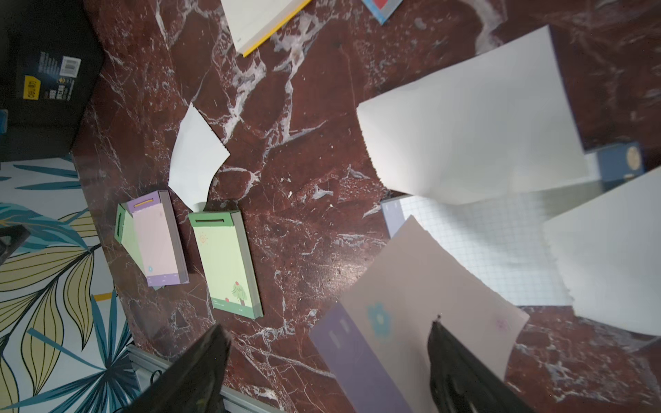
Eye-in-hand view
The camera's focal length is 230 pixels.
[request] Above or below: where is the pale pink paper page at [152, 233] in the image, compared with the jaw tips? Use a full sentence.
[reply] In the image, the pale pink paper page at [152, 233] is above the jaw tips.
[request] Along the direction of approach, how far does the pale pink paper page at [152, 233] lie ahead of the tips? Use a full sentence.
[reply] The approach depth from the fingertips to the pale pink paper page at [152, 233] is about 26.2cm.
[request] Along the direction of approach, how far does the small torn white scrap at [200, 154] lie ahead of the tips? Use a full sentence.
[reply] The approach depth from the fingertips to the small torn white scrap at [200, 154] is about 24.9cm.
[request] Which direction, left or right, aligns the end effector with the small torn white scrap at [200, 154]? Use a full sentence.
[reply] Measured against the claw, the small torn white scrap at [200, 154] lies left.
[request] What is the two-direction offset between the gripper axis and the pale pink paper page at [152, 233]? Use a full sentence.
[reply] To line the gripper up with the pale pink paper page at [152, 233] in its own frame, it should move 29.1cm left and 12.8cm down.
